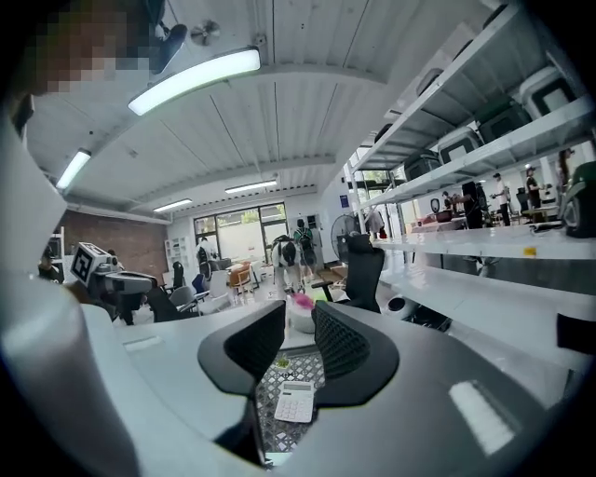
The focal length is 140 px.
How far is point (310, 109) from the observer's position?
1562 millimetres

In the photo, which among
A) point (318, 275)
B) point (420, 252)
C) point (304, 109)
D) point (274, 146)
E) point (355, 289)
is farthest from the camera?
point (318, 275)

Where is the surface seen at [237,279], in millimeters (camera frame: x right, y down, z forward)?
(-1333, 1023, 2833)

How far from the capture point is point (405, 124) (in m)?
0.66

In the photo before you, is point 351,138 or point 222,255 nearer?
point 351,138

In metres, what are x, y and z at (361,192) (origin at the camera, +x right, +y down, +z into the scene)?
(2.523, -1.641, 5.212)

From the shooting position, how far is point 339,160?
280.6 centimetres

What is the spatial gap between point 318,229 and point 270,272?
2.16 meters

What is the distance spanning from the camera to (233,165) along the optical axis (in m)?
2.57

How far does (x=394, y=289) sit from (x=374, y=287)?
0.732ft

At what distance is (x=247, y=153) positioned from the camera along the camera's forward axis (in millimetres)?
2295

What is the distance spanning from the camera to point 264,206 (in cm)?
466.6

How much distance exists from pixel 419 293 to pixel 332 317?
1.26 m

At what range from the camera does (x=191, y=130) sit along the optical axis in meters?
1.39

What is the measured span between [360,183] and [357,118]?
3.88 metres

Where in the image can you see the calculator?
(293, 401)

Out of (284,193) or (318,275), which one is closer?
(318,275)

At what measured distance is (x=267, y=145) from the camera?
2223 mm
